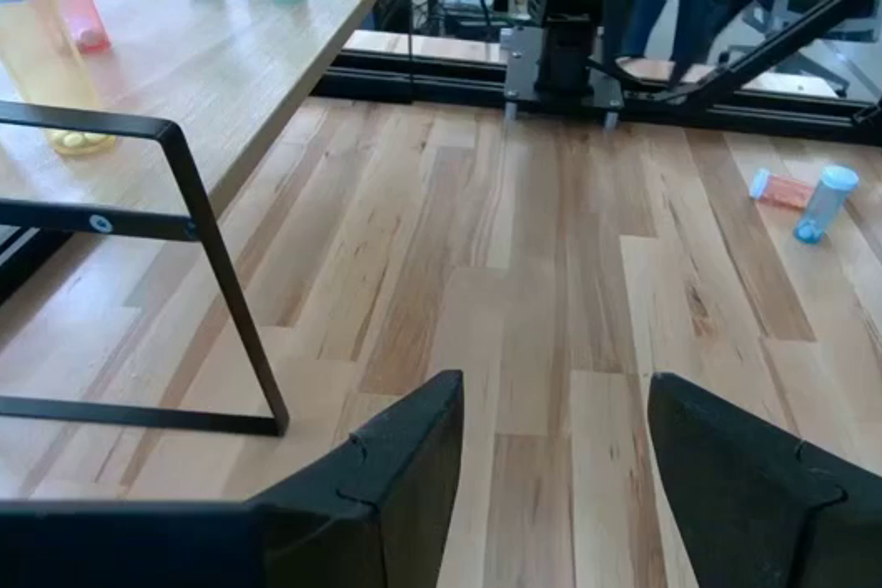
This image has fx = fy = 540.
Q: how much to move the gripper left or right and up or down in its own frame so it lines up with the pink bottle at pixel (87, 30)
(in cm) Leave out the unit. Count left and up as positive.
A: [23.0, 9.3]
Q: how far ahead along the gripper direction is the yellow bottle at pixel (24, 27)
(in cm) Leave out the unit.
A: 10.8
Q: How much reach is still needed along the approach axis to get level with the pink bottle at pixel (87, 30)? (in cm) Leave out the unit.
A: 20.5
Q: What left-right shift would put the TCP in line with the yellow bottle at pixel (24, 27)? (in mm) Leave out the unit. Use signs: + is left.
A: 180
